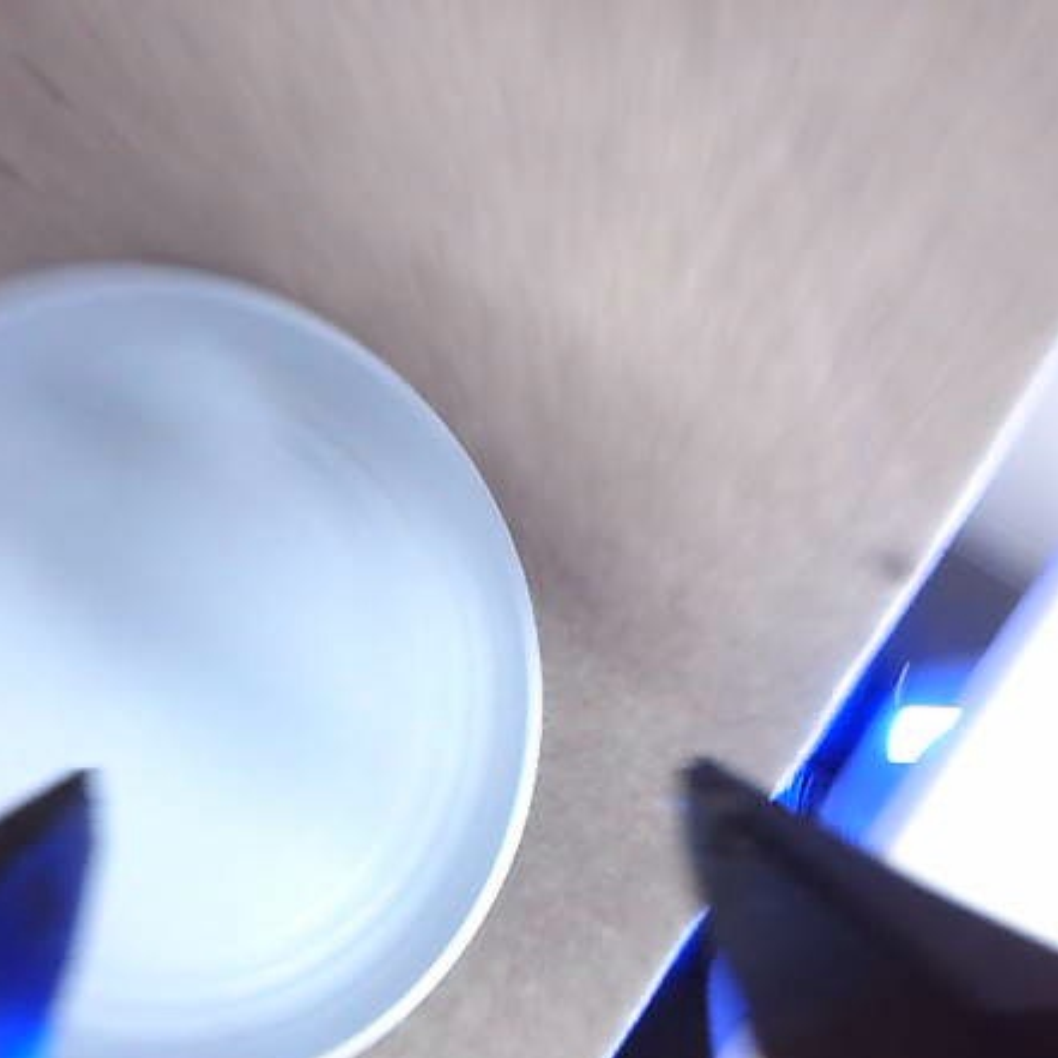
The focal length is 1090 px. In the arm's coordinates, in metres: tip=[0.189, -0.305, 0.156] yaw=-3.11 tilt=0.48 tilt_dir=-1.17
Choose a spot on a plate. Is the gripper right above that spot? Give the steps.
Plate: pixel (135, 675)
Going straight down, the gripper lands at: (500, 753)
Gap right in the picture ≈ -0.093 m
Gap up in the picture ≈ 0.018 m
Picture right, in the arm's axes = (cos(yaw), sin(yaw)) = (cos(-3.11), sin(-3.11)) = (-1.000, -0.032)
Picture up, in the arm's axes = (-sin(yaw), cos(yaw)) = (0.032, -1.000)
Move = gap right * picture right + gap up * picture up = -0.093 * (-1.000, -0.032) + 0.018 * (0.032, -1.000) = (0.094, -0.015) m
Target = tip + move = (0.189, -0.305) + (0.094, -0.015) = (0.283, -0.320) m
Length of the move = sqrt(0.094^2 + (-0.015)^2) = 0.095 m
Lined up (within 0.02 m)? 0.095 >= 0.02, so no
